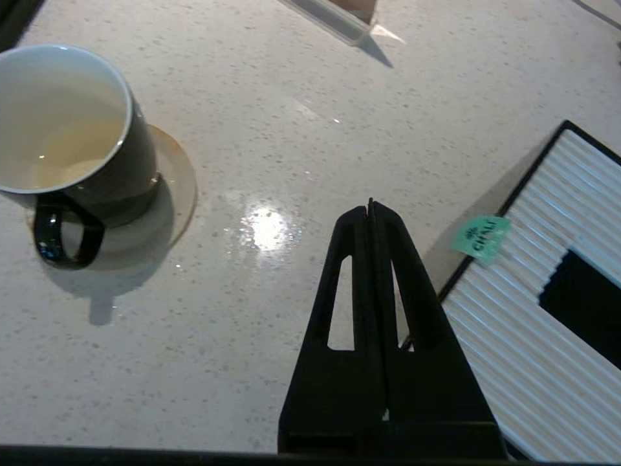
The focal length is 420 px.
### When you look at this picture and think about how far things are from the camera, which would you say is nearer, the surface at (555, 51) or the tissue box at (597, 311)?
The tissue box at (597, 311).

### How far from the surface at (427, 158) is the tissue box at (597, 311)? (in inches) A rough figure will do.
8 inches.

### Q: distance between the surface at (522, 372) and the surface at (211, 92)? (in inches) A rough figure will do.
12 inches.

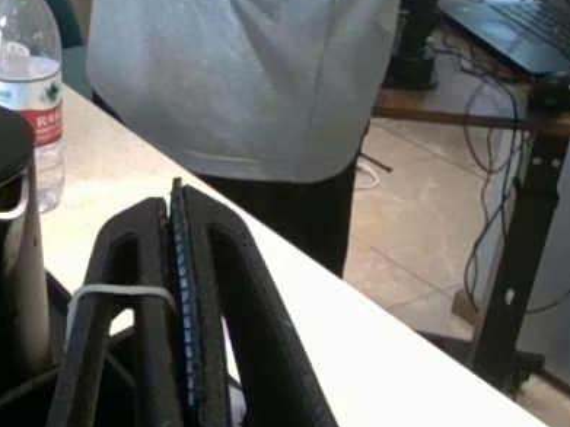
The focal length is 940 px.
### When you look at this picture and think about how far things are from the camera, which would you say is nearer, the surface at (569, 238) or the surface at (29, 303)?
The surface at (29, 303).

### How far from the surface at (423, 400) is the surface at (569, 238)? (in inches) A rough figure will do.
49 inches.

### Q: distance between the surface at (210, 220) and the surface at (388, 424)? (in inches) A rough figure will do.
19 inches.

